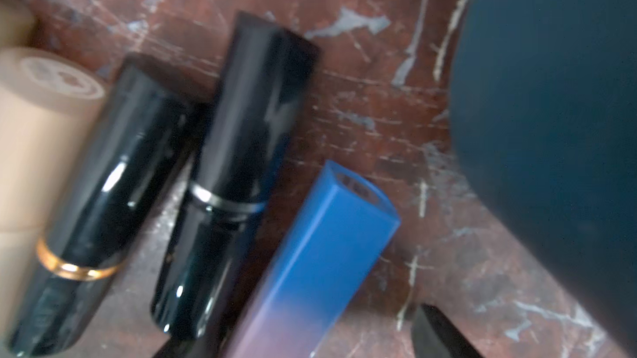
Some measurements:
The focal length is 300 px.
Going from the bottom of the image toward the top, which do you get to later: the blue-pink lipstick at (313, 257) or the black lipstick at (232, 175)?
The black lipstick
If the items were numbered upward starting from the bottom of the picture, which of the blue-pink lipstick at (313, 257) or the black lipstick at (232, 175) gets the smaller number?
The blue-pink lipstick
